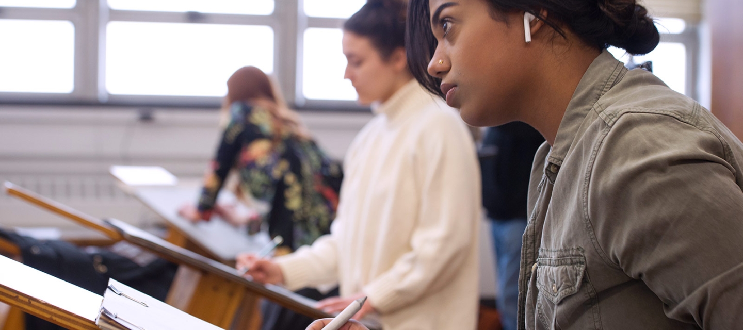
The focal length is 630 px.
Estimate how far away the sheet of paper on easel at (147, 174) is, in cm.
277.5
